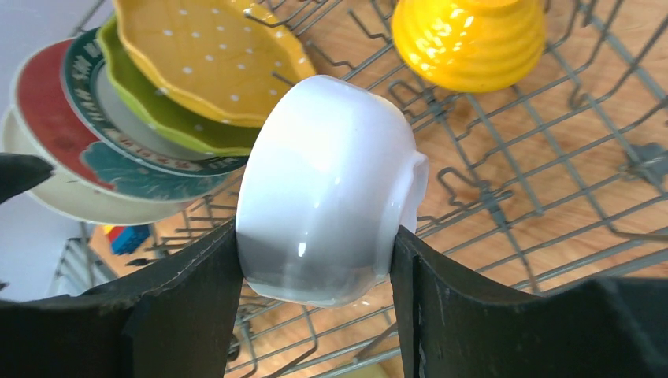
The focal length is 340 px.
nearer the camera, the spot at x=347, y=288 or the spot at x=189, y=172 = spot at x=347, y=288
the spot at x=582, y=242 distance from viewpoint (m) = 0.291
the spot at x=640, y=235 camera range (m) = 0.270
the spot at x=128, y=100 range from camera (m) = 0.280
the spot at x=113, y=79 depth (m) = 0.273
sensor-to-spot at x=441, y=65 distance (m) = 0.259
